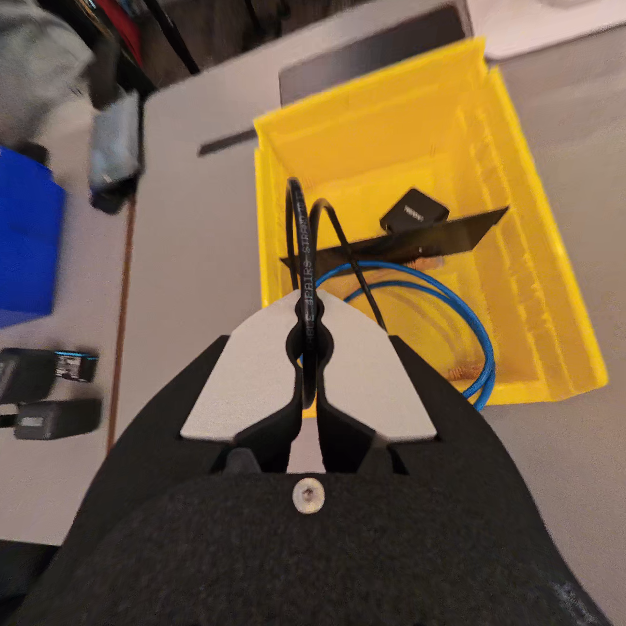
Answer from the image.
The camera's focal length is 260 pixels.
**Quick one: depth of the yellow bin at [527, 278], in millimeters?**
Depth: 199 mm.

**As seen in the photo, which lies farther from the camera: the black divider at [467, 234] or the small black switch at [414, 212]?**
The more distant is the small black switch.

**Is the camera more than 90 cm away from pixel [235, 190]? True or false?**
False.

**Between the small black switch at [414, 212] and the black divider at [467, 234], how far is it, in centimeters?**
Estimated: 6.2 cm.

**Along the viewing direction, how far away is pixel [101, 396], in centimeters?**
Roughly 39.5 cm from the viewpoint.

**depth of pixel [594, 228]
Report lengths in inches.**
That's 10.1 in.

